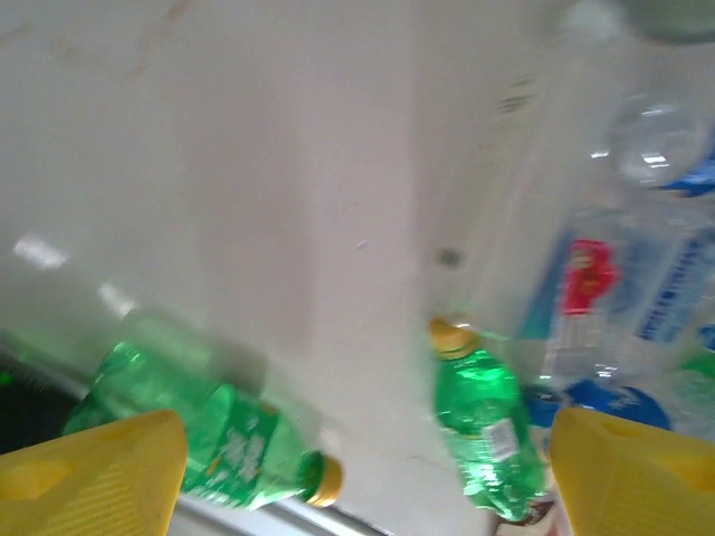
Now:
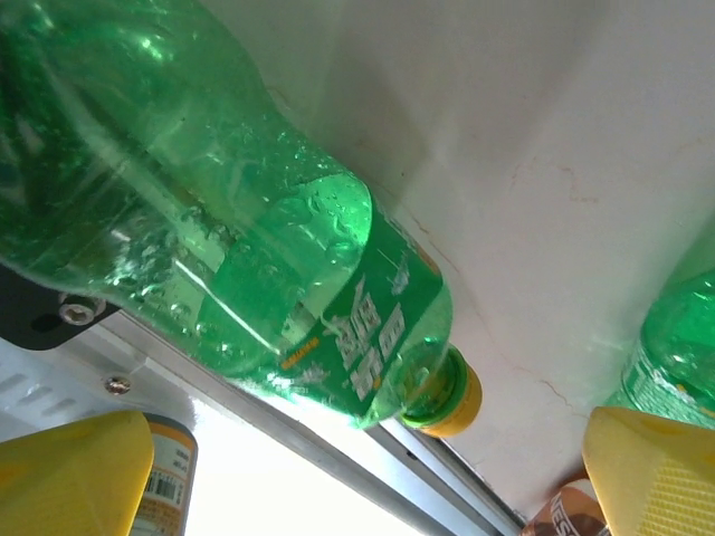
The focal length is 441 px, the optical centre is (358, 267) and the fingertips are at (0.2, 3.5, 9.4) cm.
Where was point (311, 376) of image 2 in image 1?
[219, 477]
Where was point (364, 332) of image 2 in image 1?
[239, 449]
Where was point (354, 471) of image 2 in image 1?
out of view
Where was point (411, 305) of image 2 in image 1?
[263, 430]
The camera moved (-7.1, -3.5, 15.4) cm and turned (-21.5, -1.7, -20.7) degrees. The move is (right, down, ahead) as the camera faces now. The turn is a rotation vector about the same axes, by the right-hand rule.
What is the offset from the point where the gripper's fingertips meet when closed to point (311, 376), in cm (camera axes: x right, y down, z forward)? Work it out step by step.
Match in image 1: (219, 477)
Lens distortion: small
Corrected for the turn = (219, 477) rotated by (21.5, 1.7, 20.7) degrees = (212, 247)
Parallax in y = 247 - 376 = -129 px
Pixels from centre = 247 - 267 = -20 px
Depth = (focal length · move down - pixels from centre · move ahead) / parallax = (441 · (-3.5) - (-20) · 15.4) / (-129) = (-1543.5 - (-308)) / (-129) = -1235.5 / (-129) = 9.6 cm
Right of the camera = (x - centre x) · depth / focal length = (311 - 358) · 9.6 / 441 = -1.0 cm
Down from the camera = (y - centre y) · depth / focal length = (376 - 267) · 9.6 / 441 = 2.4 cm
Offset = (right, down, depth) - fingertips = (-1.0, 2.4, 9.6) - (0.2, 3.5, 9.4) = (-1.2, -1.1, 0.2) cm
Would closing now pinch that exact spot? maybe
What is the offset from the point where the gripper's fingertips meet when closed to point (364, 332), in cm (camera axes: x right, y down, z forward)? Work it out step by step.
Match in image 1: (239, 449)
Lens distortion: small
Corrected for the turn = (239, 449) rotated by (21.5, 1.7, 20.7) degrees = (235, 230)
Parallax in x = 235 - 364 = -129 px
Pixels from centre = 235 - 358 = -123 px
Depth = (focal length · move right - pixels from centre · move ahead) / parallax = (441 · (-7.1) - (-123) · 15.4) / (-129) = (-3131.1 - (-1894.2)) / (-129) = -1236.9 / (-129) = 9.6 cm
Right of the camera = (x - centre x) · depth / focal length = (364 - 358) · 9.6 / 441 = 0.1 cm
Down from the camera = (y - centre y) · depth / focal length = (332 - 267) · 9.6 / 441 = 1.4 cm
Offset = (right, down, depth) - fingertips = (0.1, 1.4, 9.6) - (0.2, 3.5, 9.4) = (-0.1, -2.1, 0.2) cm
Would closing now pinch that exact spot? maybe
